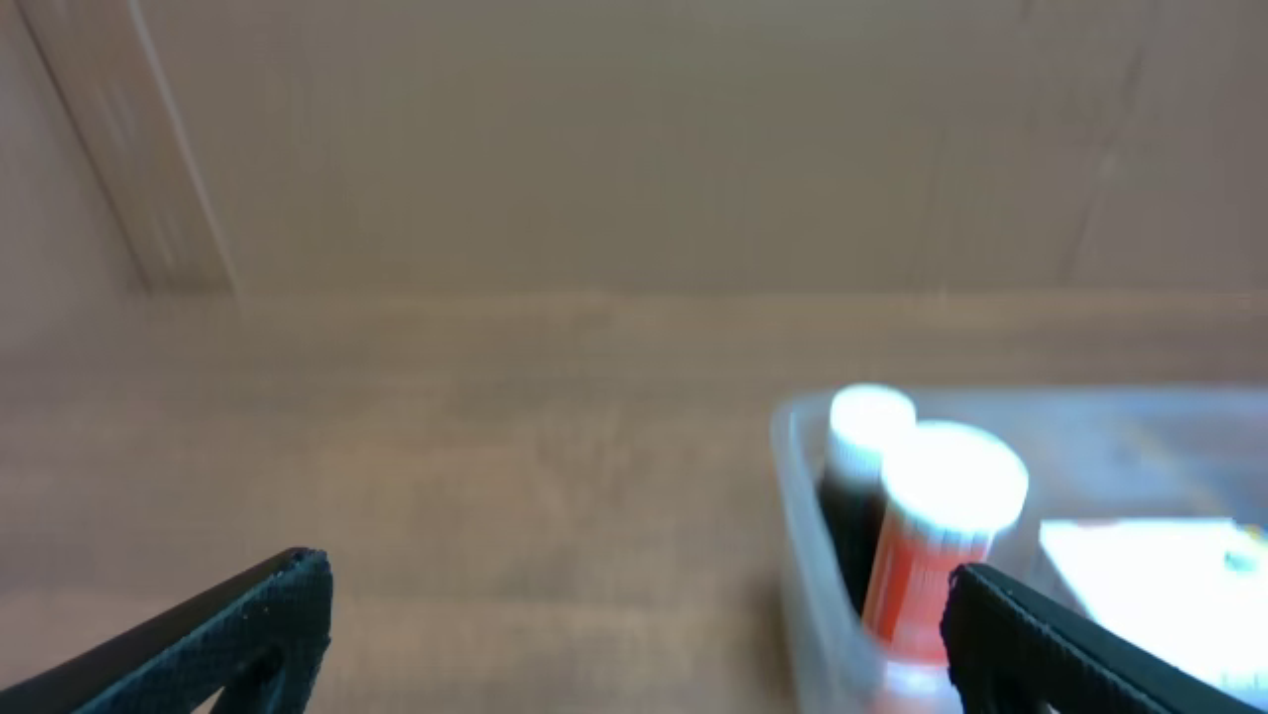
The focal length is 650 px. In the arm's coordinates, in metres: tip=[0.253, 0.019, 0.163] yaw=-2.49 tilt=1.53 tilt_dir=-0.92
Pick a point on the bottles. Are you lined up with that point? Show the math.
Bottles: at (948, 520)
Going straight down, the gripper lands: below the picture
Offset right in the picture ~ 0.074 m
Offset up in the picture ~ 0.049 m
Picture right, in the arm's axes = (cos(yaw), sin(yaw)) = (cos(-2.49), sin(-2.49)) = (-0.795, -0.606)
Picture up, in the arm's axes = (-sin(yaw), cos(yaw)) = (0.606, -0.795)
Move = offset right * picture right + offset up * picture up = 0.074 * (-0.795, -0.606) + 0.049 * (0.606, -0.795) = (-0.029, -0.084) m
New position = tip + move = (0.253, 0.019) + (-0.029, -0.084) = (0.224, -0.065) m
Length of the move = sqrt((-0.029)**2 + (-0.084)**2) = 0.089 m
Lined up (within 0.02 m)? 0.089 >= 0.02, so no
